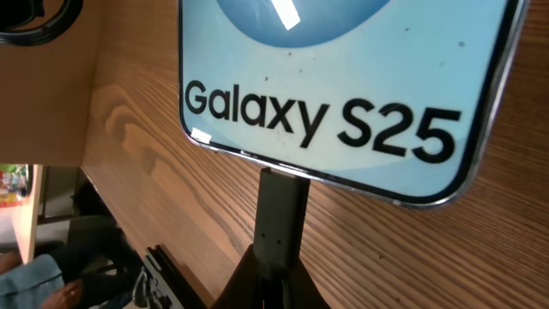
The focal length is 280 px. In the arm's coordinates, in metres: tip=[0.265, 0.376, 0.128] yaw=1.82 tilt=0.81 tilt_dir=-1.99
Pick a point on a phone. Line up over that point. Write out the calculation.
Phone: pixel (341, 90)
Spot straight below the gripper: (393, 208)
Offset right in the picture: about 0.037 m (measured parallel to the ground, though from here the point appears left of the landing spot)
Offset up in the picture: about 0.045 m
Picture right, in the arm's axes = (cos(yaw), sin(yaw)) = (cos(1.82), sin(1.82)) = (-0.247, 0.969)
Picture up, in the arm's axes = (-sin(yaw), cos(yaw)) = (-0.969, -0.247)
Move = offset right * picture right + offset up * picture up = 0.037 * (-0.247, 0.969) + 0.045 * (-0.969, -0.247) = (-0.053, 0.025) m
Goal = tip + move = (0.265, 0.376) + (-0.053, 0.025) = (0.212, 0.401) m
Distance to move = sqrt((-0.053)^2 + 0.025^2) = 0.059 m
Lined up before the move (within 0.02 m)? 0.059 >= 0.02, so no
